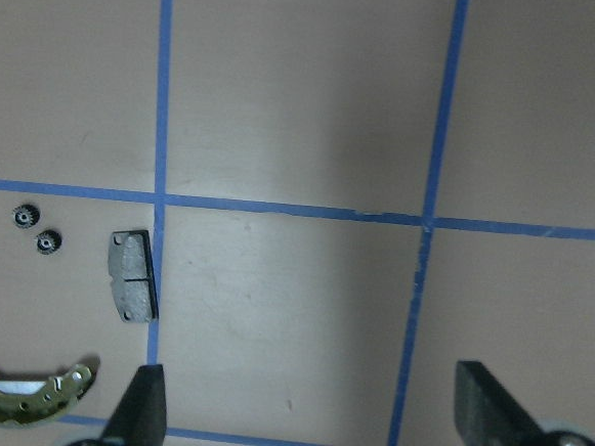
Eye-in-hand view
Say how far the tool tip is from the small black bearing gear @ (25, 215).
A: 36.5 centimetres B: 11.9 centimetres C: 20.9 centimetres
-> A: 36.5 centimetres
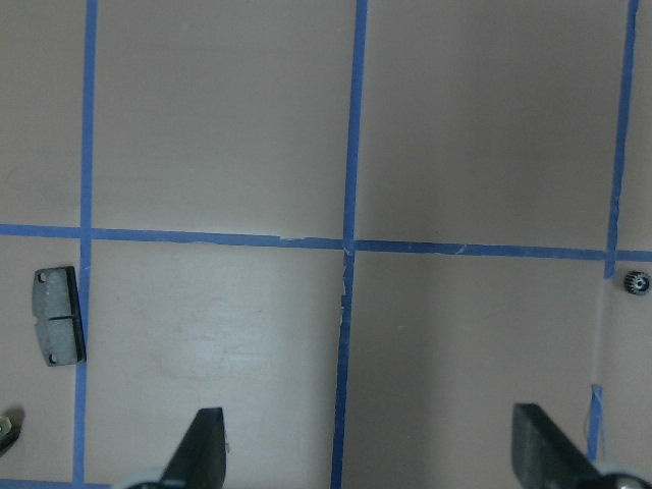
Say how far the tool tip is from the small black bearing gear.
A: 38.2 centimetres B: 19.1 centimetres C: 9.5 centimetres D: 4.7 centimetres
-> A: 38.2 centimetres
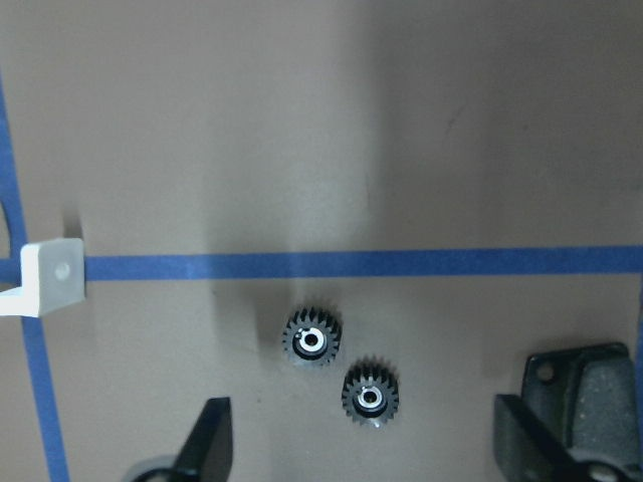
Say how far the tool tip is from the small black bearing gear @ (311, 338).
A: 13.0 centimetres B: 8.1 centimetres C: 3.1 centimetres D: 5.0 centimetres
-> C: 3.1 centimetres
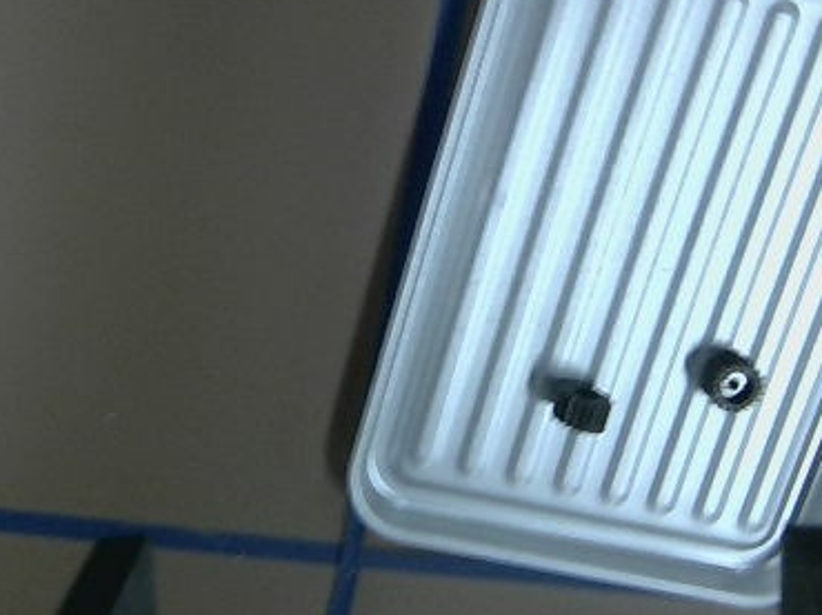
Say how far the tool tip is from the ribbed silver tray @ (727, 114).
A: 6.6 centimetres B: 26.0 centimetres C: 13.1 centimetres
-> B: 26.0 centimetres
